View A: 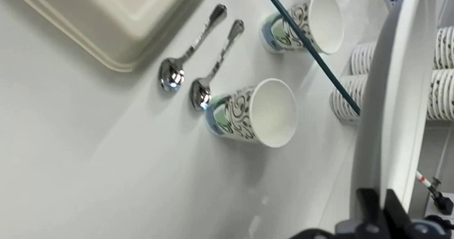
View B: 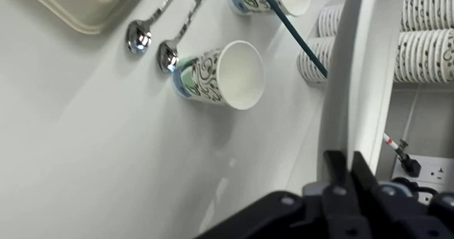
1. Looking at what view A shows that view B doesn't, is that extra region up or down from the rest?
up
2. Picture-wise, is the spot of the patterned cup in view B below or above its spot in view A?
above
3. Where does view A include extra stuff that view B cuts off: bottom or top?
top
